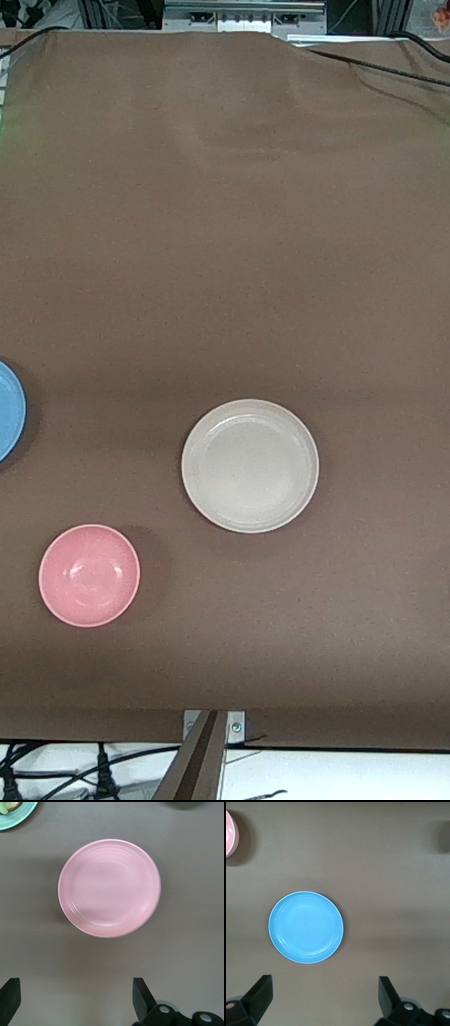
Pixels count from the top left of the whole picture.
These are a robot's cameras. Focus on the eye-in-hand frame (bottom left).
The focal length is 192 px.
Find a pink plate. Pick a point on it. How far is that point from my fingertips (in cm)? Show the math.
Where the fingertips would meet: pixel (77, 982), depth ≈ 16.4 cm
Pink plate: pixel (109, 887), depth ≈ 39.0 cm
Forward = object depth - fingertip depth = 39.0 - 16.4 = 22.6 cm
Right of the fingertips ≈ 5.3 cm
Down from the fingertips ≈ -10.8 cm
Straight-line distance = √(forward² + right² + down²) = √(22.6² + 5.3² + (-10.8)²) = 25.6 cm
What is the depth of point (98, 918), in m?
0.41
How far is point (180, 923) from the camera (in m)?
0.43
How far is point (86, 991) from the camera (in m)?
0.49
